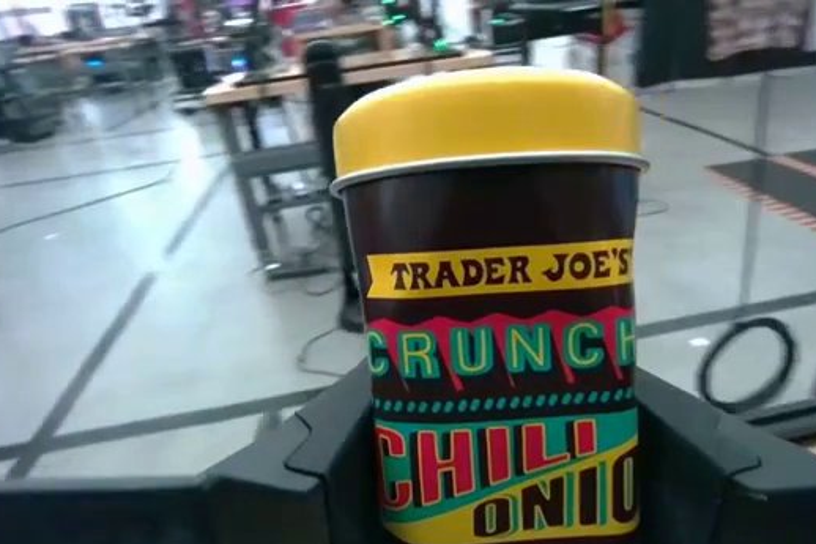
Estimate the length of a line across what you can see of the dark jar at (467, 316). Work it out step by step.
Actual size ~ 3.8 cm
Edges: (364, 316), (634, 316)
Size in pixels = 634 - 364 = 270 px
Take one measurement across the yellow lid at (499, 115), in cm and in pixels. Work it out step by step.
Actual size ~ 4.3 cm
Edges: (335, 129), (635, 105)
Size in pixels = sqrt((635 - 335)**2 + (129 - 105)**2) = 301 px
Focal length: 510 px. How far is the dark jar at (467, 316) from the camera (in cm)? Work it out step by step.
Distance from the camera = focal length * actual size / size in pixels = 510 * 3.8 / 270 = 7.2 cm
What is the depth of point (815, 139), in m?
3.244
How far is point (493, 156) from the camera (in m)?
0.064
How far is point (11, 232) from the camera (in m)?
3.379
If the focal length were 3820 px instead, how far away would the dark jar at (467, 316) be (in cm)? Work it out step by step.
Distance from the camera = focal length * actual size / size in pixels = 3820 * 3.8 / 270 = 53.8 cm
